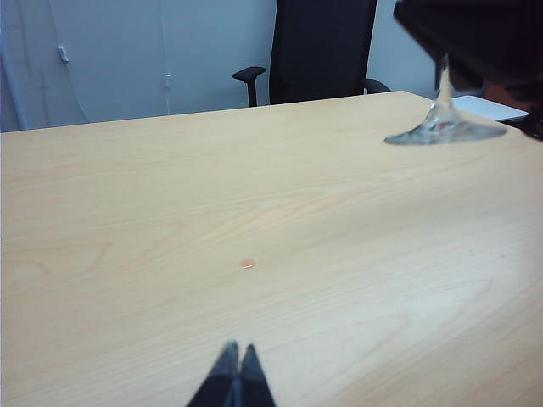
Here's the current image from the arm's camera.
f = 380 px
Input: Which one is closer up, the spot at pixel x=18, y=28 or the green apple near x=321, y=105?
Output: not visible
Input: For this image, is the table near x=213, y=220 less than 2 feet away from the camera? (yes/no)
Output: yes
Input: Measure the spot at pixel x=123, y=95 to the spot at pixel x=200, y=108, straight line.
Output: 1.2 feet
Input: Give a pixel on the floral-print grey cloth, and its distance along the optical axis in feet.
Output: floral-print grey cloth not visible
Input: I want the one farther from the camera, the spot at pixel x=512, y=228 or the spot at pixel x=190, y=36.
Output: the spot at pixel x=190, y=36
